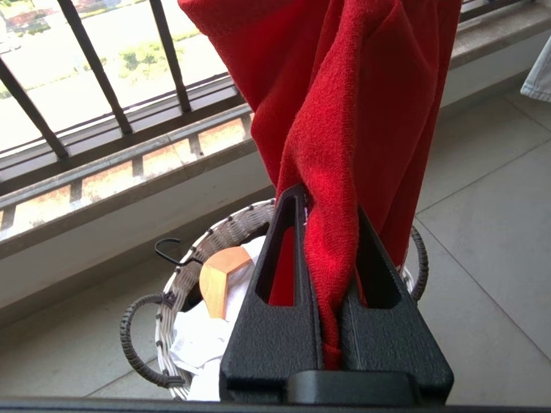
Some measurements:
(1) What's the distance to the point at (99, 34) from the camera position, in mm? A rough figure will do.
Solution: Approx. 639 millimeters
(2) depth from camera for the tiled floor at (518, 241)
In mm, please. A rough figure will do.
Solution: Approx. 954 millimeters
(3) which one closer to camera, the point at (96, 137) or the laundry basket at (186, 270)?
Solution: The laundry basket at (186, 270)
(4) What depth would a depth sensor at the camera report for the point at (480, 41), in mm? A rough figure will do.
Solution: Approx. 976 millimeters
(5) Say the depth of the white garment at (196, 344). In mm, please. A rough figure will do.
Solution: Approx. 522 millimeters
